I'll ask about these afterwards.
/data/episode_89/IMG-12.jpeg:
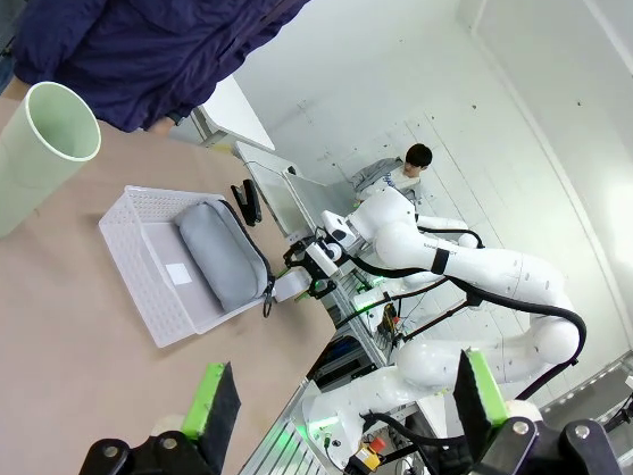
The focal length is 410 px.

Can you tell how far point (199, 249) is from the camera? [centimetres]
62.8
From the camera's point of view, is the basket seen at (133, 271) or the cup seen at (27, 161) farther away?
basket
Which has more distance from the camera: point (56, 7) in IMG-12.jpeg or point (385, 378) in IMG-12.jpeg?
point (385, 378) in IMG-12.jpeg
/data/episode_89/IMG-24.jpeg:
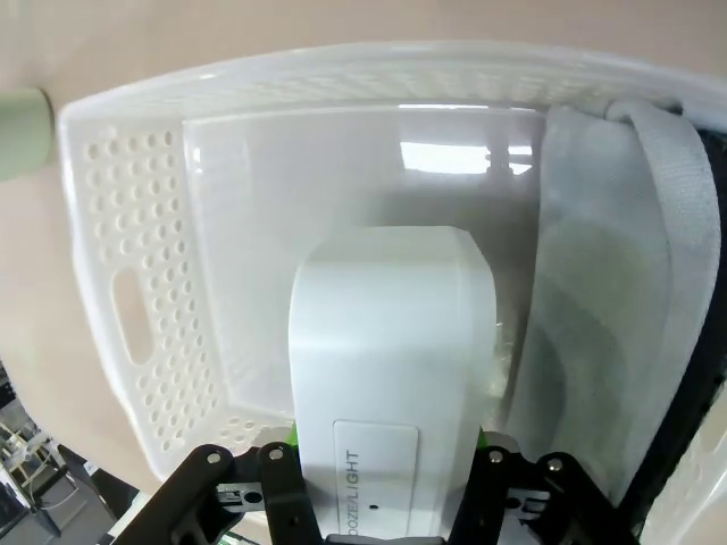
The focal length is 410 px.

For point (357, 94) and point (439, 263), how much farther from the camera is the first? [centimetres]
6.8
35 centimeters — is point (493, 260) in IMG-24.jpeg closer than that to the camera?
Yes.
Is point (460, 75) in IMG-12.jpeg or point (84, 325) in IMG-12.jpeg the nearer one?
point (84, 325) in IMG-12.jpeg
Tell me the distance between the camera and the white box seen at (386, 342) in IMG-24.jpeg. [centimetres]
8.0
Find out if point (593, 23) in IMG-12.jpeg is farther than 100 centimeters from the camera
Yes.
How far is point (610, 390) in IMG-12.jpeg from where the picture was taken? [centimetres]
241.3
